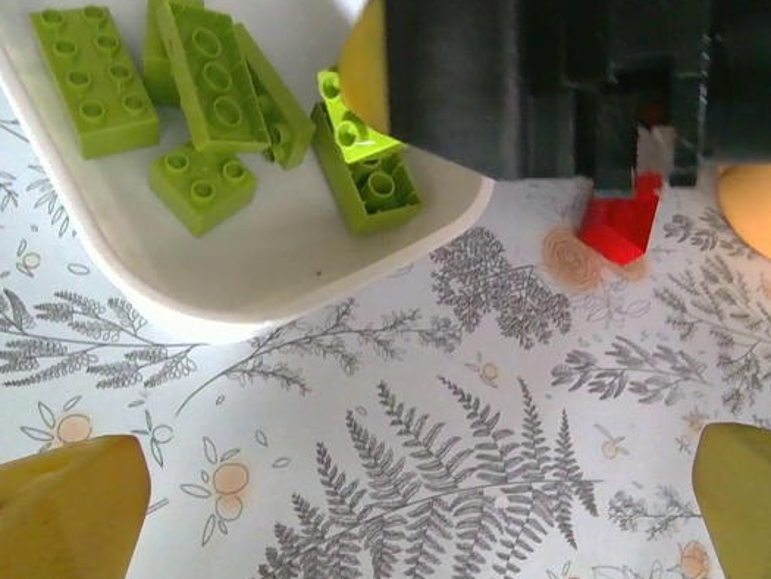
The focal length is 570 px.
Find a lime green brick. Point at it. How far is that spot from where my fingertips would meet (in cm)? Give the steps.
Where the fingertips would meet: pixel (419, 458), depth ≈ 9.4 cm
Lime green brick: pixel (112, 112), depth ≈ 23.2 cm
Ahead = object depth − fingertip depth = 23.2 − 9.4 = 13.8 cm
Right of the fingertips ≈ -12.3 cm
Down from the fingertips ≈ -9.0 cm
Straight-line distance = √(ahead² + right² + down²) = √(13.8² + (-12.3)² + (-9.0)²) = 20.6 cm
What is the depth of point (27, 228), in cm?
22.3
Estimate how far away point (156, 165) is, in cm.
23.0
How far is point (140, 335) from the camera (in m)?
0.223
